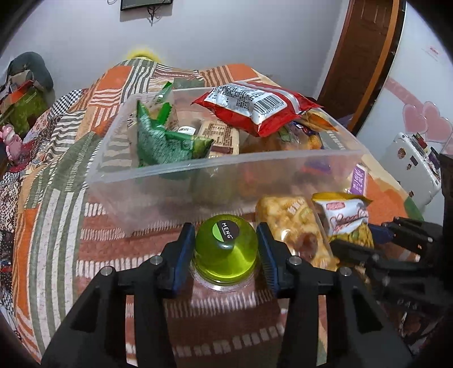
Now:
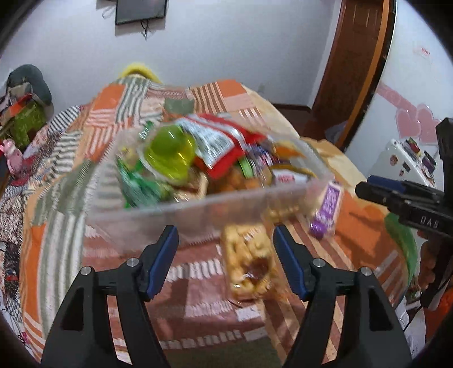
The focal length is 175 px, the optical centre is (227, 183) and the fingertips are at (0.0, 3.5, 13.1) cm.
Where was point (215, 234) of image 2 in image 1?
[244, 209]
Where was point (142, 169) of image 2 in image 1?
[166, 122]
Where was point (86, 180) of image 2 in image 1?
[88, 153]
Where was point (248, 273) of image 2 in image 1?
[296, 250]
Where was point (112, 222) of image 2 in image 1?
[122, 185]
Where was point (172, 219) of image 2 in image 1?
[199, 186]
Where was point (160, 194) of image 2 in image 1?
[193, 146]
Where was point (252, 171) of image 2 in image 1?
[290, 137]
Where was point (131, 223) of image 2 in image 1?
[144, 192]
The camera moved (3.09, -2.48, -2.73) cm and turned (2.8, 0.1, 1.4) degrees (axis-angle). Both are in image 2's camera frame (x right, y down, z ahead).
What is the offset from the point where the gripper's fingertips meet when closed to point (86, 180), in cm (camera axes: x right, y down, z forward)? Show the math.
Match in image 1: (88, 153)
Lens distortion: too large to triangulate
Estimated depth ~ 22.9 cm
Right of the camera ~ -24.3 cm
Down from the camera ~ -0.5 cm
Offset = (right, down, depth) - fingertips = (-24.3, -0.5, 22.9) - (0.0, 3.5, 13.1) = (-24.3, -4.0, 9.8) cm
Is that point where the fingertips would close? no
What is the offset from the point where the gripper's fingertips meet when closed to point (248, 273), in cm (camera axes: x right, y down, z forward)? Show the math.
Match in image 1: (296, 250)
Lens distortion: too large to triangulate
Estimated depth ~ 13.0 cm
Right of the camera ~ 1.8 cm
Down from the camera ~ 7.5 cm
Offset = (right, down, depth) - fingertips = (1.8, 7.5, 13.0) - (0.0, 3.5, 13.1) = (1.8, 4.0, -0.1) cm
Is that point where the fingertips would close? no
